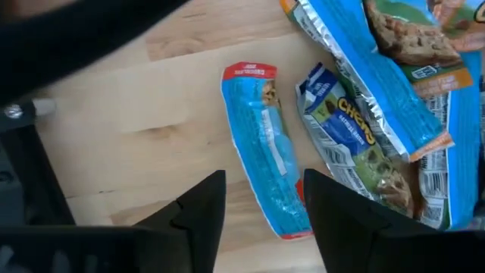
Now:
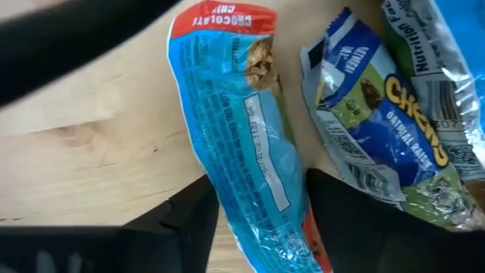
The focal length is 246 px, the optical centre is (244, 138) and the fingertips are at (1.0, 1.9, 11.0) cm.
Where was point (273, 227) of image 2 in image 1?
[277, 185]
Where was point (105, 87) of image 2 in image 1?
[181, 105]
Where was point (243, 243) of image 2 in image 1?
[260, 198]
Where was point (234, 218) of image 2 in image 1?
[255, 180]
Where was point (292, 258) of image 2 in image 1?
[290, 207]
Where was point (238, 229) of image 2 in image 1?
[257, 188]
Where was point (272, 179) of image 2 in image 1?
[276, 156]
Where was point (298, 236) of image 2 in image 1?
[293, 192]
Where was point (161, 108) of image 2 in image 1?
[214, 118]
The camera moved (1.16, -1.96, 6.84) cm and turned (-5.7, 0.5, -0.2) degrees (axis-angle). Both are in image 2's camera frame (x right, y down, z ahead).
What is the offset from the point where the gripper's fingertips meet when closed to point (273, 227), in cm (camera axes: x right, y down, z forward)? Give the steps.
Same point in image 1: (277, 185)
Lens distortion: small
With the camera's turn undone = (277, 185) rotated by (5.7, -0.5, 0.2) degrees = (274, 160)
Disparity in y = 160 - 227 = -67 px
Pixels from centre = 160 - 138 = 22 px
Depth = (focal length · move down - pixels from centre · move ahead) / disparity = (246 · (-1.96) - 22 · 6.84) / (-67) = (-482.16 - 150.48) / (-67) = -632.64 / (-67) = 9.4 cm
Right of the camera = (x - centre x) · depth / focal length = (273 - 244) · 9.4 / 246 = 1.1 cm
Down from the camera = (y - centre y) · depth / focal length = (227 - 138) · 9.4 / 246 = 3.4 cm
From the fingertips = (right, down, depth) - fingertips = (1.1, 3.4, 9.4) - (1.0, 1.9, 11.0) = (0.1, 1.5, -1.6) cm
Between the fingers? yes
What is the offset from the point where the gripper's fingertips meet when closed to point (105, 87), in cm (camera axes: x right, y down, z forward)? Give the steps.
Same point in image 1: (181, 105)
Lens distortion: small
With the camera's turn undone = (181, 105) rotated by (5.7, -0.5, 0.2) degrees = (178, 79)
Disparity in x = 178 - 105 = 73 px
Pixels from centre = 178 - 244 = -66 px
Depth = (focal length · move right - pixels from centre · move ahead) / disparity = (246 · 1.16 - (-66) · 6.84) / 73 = (285.36 - (-451.44)) / 73 = 736.8 / 73 = 10.1 cm
Right of the camera = (x - centre x) · depth / focal length = (105 - 244) · 10.1 / 246 = -5.7 cm
Down from the camera = (y - centre y) · depth / focal length = (87 - 138) · 10.1 / 246 = -2.1 cm
From the fingertips = (right, down, depth) - fingertips = (-5.7, -2.1, 10.1) - (1.0, 1.9, 11.0) = (-6.7, -4.0, -0.9) cm
Between the fingers? no
